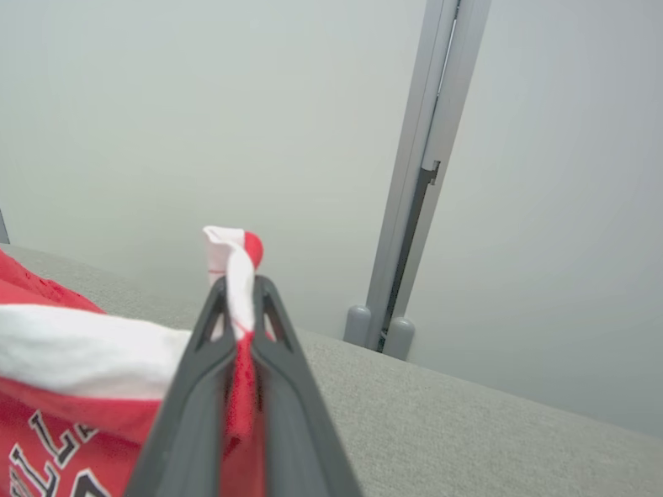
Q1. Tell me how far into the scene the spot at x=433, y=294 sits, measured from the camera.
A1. 68.7 cm

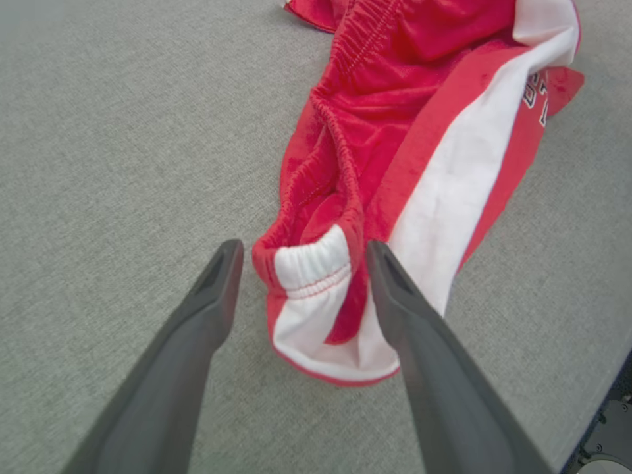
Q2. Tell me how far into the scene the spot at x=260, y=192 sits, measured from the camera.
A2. 17.2 cm

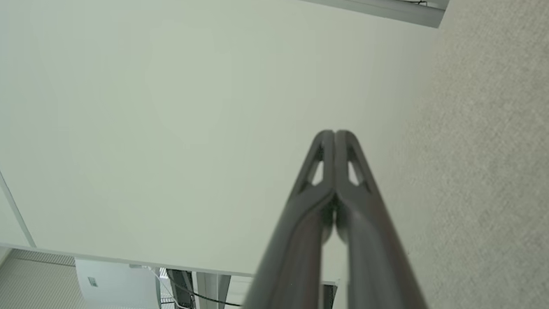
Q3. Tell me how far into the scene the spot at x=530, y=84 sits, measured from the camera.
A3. 17.1 cm

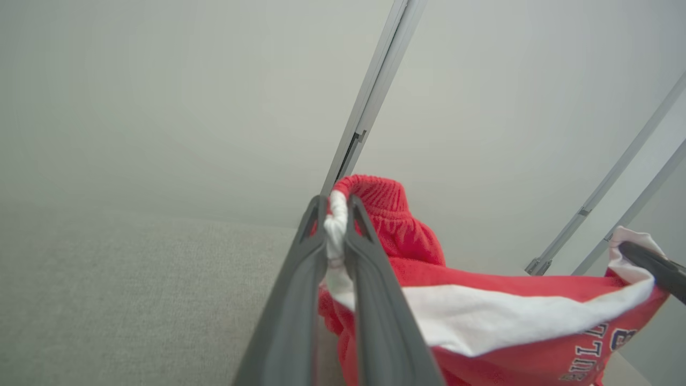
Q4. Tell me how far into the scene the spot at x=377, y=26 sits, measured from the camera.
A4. 57.4 cm

